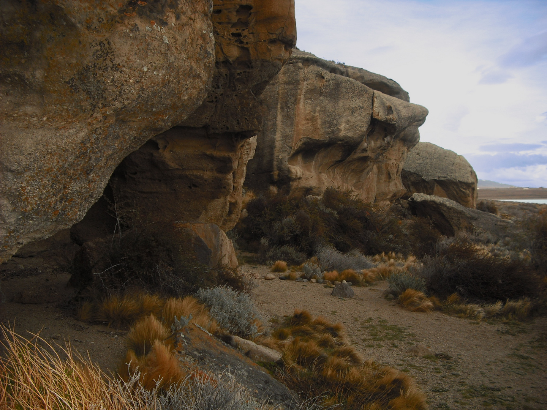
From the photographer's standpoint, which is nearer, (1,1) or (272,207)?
(1,1)

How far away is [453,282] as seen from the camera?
277 inches

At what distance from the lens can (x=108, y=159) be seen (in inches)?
121

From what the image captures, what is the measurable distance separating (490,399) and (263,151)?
386 inches

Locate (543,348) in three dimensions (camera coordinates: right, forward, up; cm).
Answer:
(355, 494, -189)

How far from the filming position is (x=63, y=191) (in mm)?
2744

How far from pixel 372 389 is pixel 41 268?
5066 millimetres

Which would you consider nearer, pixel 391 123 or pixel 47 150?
pixel 47 150

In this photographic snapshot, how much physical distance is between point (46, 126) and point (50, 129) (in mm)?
30

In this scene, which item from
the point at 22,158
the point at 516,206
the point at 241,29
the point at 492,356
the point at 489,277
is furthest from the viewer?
the point at 516,206

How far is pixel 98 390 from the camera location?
1788 mm

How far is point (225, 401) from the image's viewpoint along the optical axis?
79.2 inches

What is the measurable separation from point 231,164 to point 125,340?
3.54m

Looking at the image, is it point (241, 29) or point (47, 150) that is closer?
point (47, 150)

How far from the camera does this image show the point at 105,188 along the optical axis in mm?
6176

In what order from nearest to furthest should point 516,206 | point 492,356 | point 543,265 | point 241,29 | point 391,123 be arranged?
point 492,356 < point 241,29 < point 543,265 < point 391,123 < point 516,206

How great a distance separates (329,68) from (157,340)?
12584 millimetres

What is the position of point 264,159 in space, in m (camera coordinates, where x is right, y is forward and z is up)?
(-0.29, 12.38, 1.50)

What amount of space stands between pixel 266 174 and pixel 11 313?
9435 mm

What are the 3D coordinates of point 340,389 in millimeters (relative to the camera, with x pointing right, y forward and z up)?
(535, 3000, -1476)

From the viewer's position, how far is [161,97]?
3.29m

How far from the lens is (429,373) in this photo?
3.96 metres

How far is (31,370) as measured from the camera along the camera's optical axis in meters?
1.74
